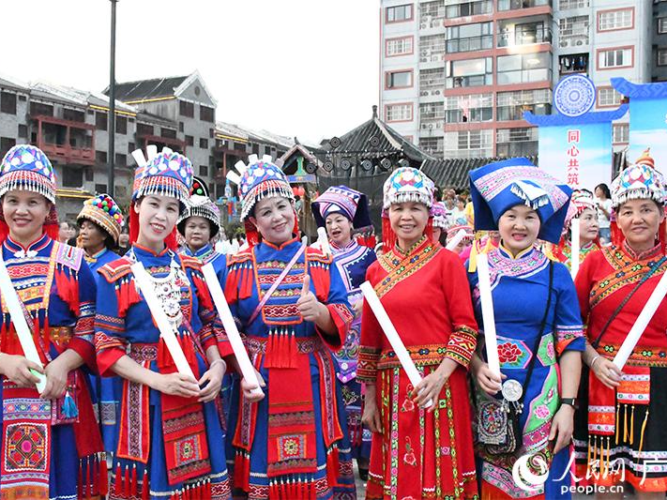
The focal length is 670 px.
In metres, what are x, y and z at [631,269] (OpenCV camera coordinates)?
(1.46, 0.10, 3.27)

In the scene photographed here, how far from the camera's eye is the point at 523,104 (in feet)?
114

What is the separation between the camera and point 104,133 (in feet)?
113

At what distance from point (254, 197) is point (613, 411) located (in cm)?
203

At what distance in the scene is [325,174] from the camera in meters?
17.8

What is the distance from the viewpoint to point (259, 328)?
10.5 feet

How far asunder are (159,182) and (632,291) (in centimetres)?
229

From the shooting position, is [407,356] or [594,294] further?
[594,294]

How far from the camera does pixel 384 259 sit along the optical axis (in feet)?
10.6

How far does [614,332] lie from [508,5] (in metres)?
35.3

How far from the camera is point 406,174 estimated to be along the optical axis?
124 inches

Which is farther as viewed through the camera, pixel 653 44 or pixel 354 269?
pixel 653 44

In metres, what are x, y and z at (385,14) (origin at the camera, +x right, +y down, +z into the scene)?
(2.96, -13.51, 38.39)

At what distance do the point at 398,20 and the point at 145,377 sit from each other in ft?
126

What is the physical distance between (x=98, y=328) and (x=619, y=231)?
2.57m

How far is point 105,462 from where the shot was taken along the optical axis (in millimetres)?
3394

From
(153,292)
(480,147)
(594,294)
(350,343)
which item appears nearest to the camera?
(153,292)

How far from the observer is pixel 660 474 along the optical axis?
3171 millimetres

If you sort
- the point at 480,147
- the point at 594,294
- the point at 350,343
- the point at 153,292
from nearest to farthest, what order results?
1. the point at 153,292
2. the point at 594,294
3. the point at 350,343
4. the point at 480,147

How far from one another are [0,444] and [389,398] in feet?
5.62

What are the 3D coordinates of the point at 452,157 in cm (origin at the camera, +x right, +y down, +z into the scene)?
(640, -499, 3596)

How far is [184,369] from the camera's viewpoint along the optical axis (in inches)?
106

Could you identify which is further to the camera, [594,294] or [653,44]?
[653,44]
